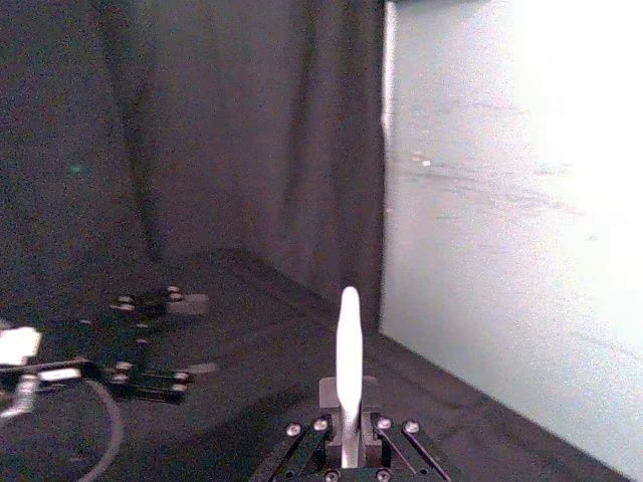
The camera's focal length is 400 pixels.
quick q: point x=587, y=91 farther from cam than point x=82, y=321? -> yes
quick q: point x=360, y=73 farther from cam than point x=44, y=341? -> yes
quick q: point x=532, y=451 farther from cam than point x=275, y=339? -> no
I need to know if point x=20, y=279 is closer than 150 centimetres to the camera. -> yes
